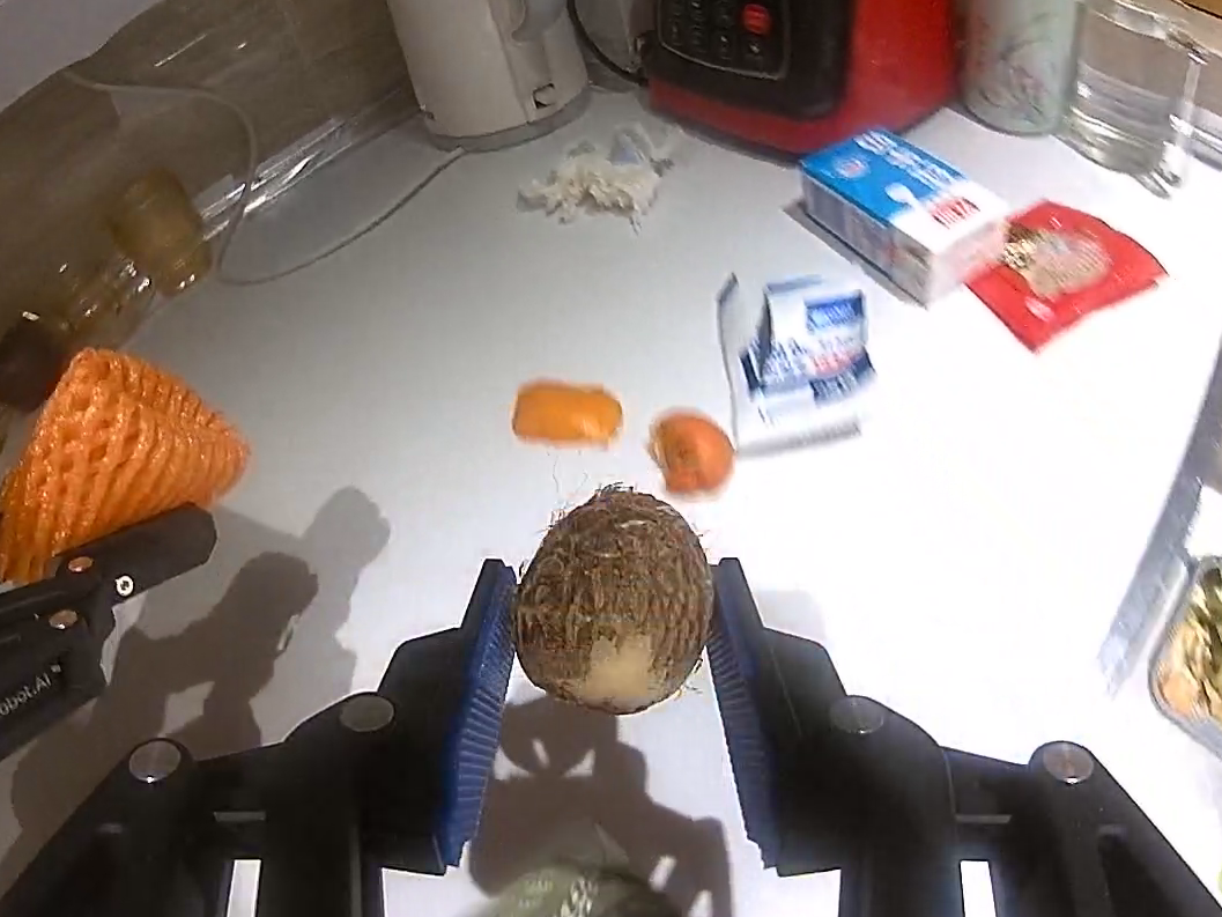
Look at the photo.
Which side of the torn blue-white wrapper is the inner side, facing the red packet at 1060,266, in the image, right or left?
right
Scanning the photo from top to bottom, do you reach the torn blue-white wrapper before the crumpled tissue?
no
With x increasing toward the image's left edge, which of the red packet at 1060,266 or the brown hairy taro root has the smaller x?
the red packet
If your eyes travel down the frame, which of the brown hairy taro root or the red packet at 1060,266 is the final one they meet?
the brown hairy taro root
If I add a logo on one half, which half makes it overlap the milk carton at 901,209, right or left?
right
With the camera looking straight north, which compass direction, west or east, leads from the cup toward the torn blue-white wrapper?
west
